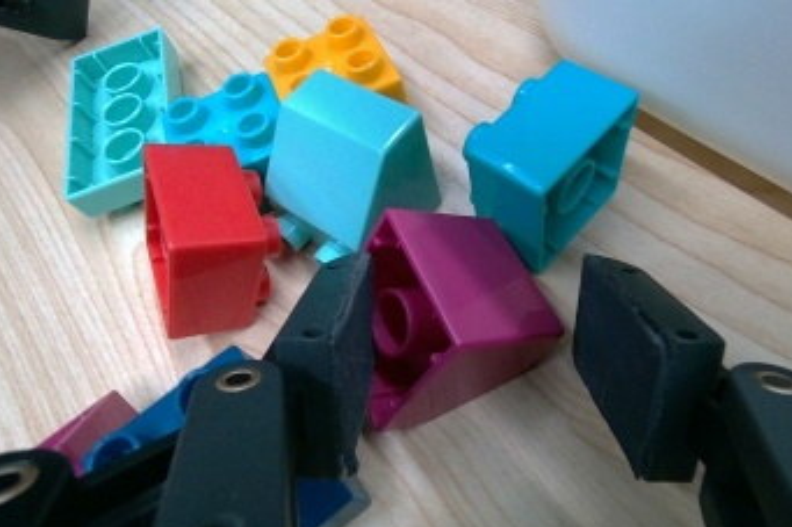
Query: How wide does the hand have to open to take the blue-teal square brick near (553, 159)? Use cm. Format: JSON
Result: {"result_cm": 3.8}
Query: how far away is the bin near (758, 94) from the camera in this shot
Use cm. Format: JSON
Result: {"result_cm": 9.6}
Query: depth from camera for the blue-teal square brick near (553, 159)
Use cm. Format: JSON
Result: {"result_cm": 9.5}
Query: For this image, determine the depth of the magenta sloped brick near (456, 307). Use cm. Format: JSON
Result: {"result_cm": 8.0}
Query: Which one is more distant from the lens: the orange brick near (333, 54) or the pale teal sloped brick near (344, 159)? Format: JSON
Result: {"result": "orange brick"}
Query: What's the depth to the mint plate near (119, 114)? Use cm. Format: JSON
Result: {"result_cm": 15.8}
